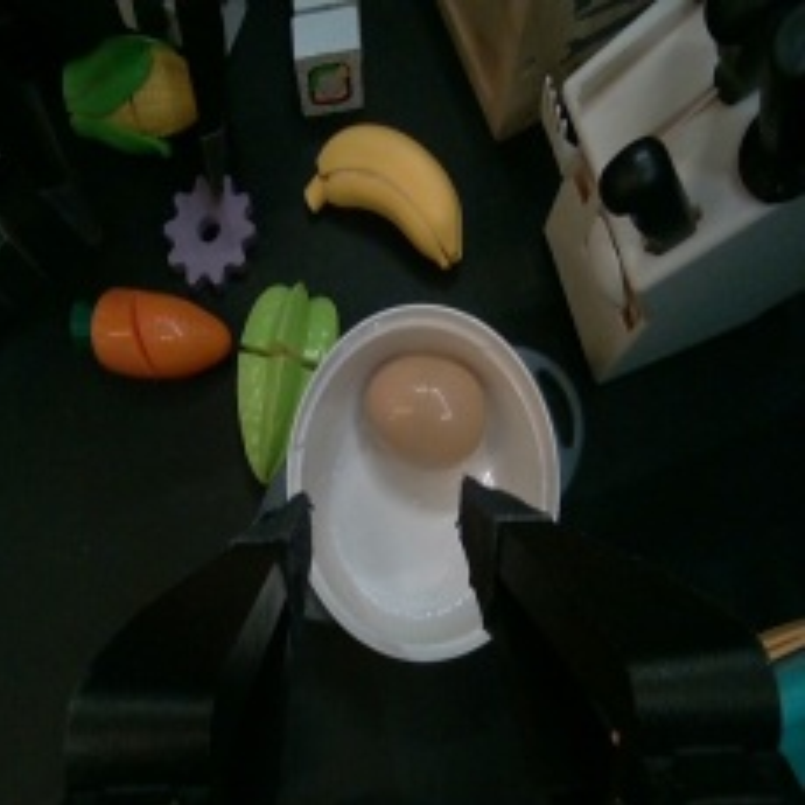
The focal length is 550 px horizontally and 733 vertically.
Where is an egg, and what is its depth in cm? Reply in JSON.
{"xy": [428, 411], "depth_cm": 25.1}
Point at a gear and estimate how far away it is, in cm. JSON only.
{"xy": [208, 236], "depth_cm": 30.3}
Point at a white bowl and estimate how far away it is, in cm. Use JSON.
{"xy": [390, 561], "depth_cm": 26.8}
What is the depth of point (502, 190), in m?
0.300
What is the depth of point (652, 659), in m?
0.072
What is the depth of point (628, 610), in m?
0.082
